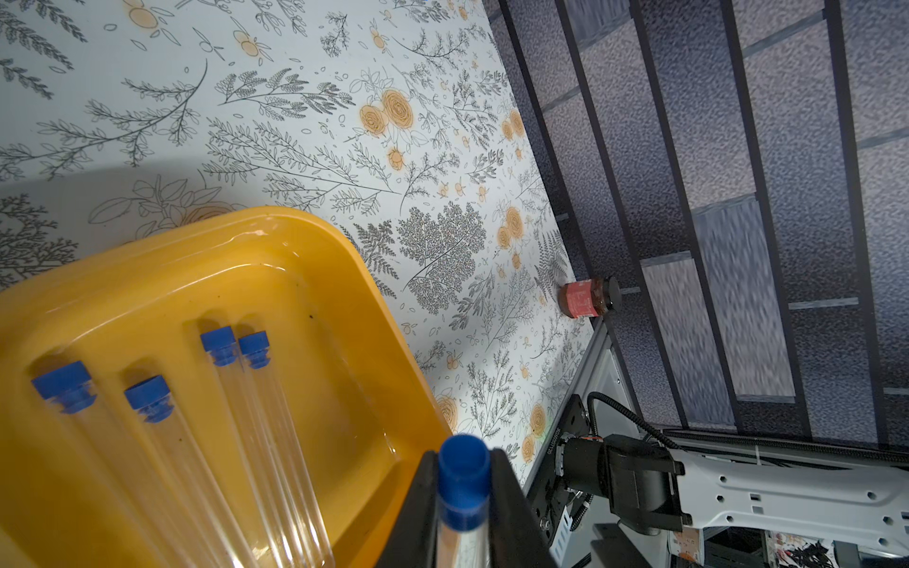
**Going by the image alone, is the glossy yellow plastic tray at (253, 269) on the right or the left of the small jar?**
Left.

**If the tube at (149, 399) stays put, which way does the small jar go to reach it, right or left?**
Left.

**Quick check: is the small jar less than 23 mm wide?**
No.

**In the image, is the tube down or up with respect to the small jar?**
Down.

